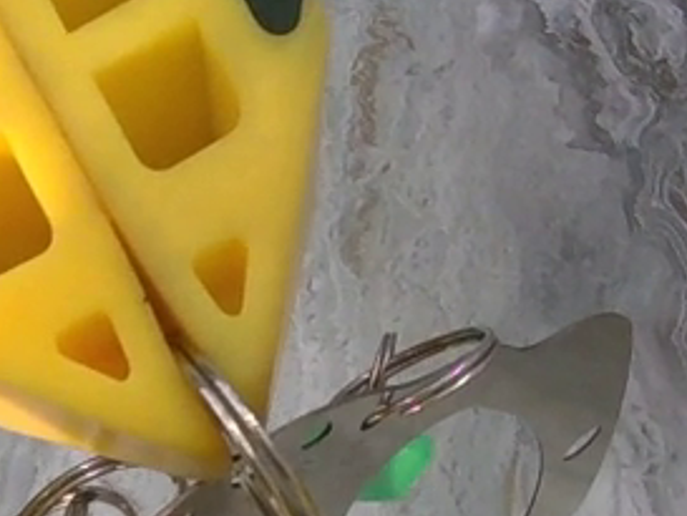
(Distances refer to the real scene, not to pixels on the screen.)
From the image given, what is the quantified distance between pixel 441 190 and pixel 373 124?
0.122 ft

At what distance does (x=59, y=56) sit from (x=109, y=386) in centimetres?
2.8

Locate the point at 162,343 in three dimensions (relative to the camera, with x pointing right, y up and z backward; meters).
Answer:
(-0.015, -0.007, -0.082)

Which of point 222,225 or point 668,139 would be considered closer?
point 222,225

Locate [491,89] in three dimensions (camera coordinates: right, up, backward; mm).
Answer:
(52, 60, -361)

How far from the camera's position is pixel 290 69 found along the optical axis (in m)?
0.09

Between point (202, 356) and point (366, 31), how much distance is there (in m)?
0.31

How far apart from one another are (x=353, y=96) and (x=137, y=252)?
28.6cm

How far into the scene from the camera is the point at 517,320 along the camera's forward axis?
0.31m

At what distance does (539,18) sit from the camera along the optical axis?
1.252ft

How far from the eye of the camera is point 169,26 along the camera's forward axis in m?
0.08

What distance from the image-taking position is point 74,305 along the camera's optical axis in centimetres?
7.9

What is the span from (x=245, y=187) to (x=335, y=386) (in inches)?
8.39

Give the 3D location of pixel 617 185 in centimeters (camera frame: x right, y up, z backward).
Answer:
(9.0, 2.4, -33.5)

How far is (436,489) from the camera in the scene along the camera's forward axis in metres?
0.28

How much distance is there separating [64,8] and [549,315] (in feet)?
0.79

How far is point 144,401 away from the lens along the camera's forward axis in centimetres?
8.1

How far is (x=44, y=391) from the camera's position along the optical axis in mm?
78

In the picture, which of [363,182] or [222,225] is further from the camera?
[363,182]

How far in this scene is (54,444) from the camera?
0.28 metres
